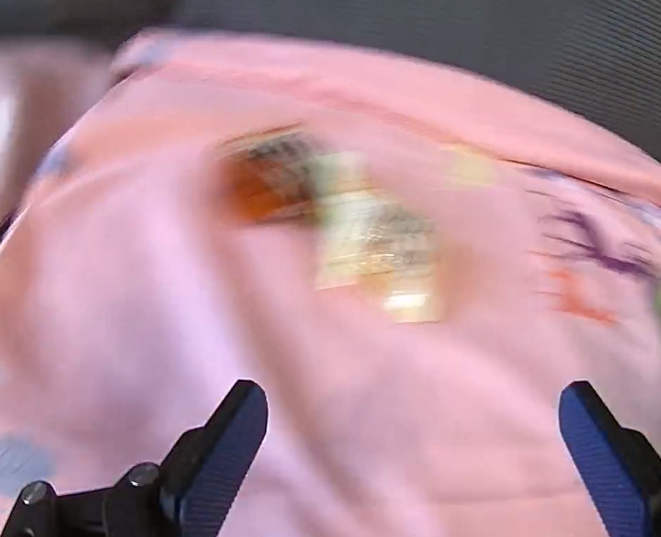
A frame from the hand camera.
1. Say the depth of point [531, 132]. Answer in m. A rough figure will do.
Around 0.35 meters
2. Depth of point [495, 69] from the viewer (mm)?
Around 347 millimeters
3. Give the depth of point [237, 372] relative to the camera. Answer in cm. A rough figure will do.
Around 19 centimeters
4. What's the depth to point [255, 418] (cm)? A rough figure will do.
Around 11 centimeters
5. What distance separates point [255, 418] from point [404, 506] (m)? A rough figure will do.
Around 0.10 meters
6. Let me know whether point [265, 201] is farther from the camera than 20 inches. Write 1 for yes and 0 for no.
0
